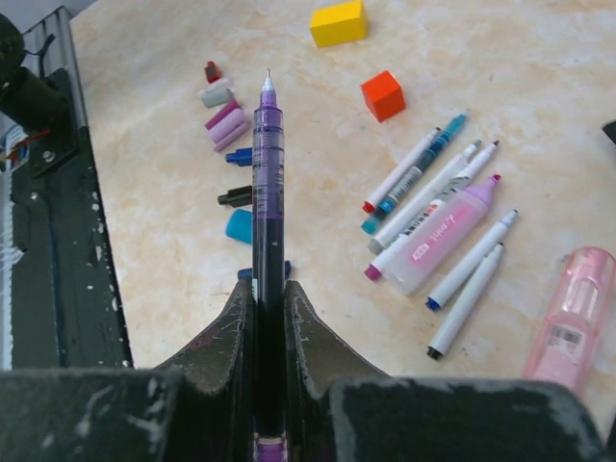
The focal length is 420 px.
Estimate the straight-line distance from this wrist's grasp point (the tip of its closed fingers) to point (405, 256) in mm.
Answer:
149

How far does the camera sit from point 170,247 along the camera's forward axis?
0.37 meters

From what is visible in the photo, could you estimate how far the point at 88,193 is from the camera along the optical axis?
442 millimetres

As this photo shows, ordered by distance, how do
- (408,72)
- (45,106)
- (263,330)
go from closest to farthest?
(263,330), (408,72), (45,106)

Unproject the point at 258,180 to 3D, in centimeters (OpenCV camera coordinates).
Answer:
(-1.5, -1.5, 12.5)

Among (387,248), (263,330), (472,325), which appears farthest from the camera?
(387,248)

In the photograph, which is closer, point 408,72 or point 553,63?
point 553,63

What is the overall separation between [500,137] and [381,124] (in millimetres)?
91

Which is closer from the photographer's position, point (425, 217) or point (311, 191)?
point (425, 217)

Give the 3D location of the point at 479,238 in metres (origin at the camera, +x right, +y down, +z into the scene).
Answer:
(0.112, 0.005, 0.279)

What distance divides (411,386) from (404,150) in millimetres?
313

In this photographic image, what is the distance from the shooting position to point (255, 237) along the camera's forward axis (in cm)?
12.4

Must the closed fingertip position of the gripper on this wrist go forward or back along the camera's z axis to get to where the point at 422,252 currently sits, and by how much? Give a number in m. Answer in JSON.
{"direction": "forward", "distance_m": 0.125}

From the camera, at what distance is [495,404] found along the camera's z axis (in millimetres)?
34

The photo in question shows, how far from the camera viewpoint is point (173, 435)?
3.1cm

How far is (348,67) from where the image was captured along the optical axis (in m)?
0.39

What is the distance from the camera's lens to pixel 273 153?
0.12 metres

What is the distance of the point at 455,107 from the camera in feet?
1.09

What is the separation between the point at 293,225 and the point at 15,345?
285 millimetres

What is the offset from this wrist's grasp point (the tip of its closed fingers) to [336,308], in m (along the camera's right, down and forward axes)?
(0.032, 0.032, 0.142)

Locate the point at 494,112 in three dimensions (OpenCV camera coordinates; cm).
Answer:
(13.9, -8.9, 31.9)

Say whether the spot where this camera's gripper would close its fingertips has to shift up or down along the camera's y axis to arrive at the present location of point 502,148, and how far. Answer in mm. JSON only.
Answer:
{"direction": "up", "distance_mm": 80}

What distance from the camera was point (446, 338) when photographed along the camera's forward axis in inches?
9.88

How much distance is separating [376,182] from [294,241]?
79mm

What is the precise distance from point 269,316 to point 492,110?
10.79 inches

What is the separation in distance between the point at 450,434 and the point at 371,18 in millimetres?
445

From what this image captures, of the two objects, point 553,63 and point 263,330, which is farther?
point 553,63
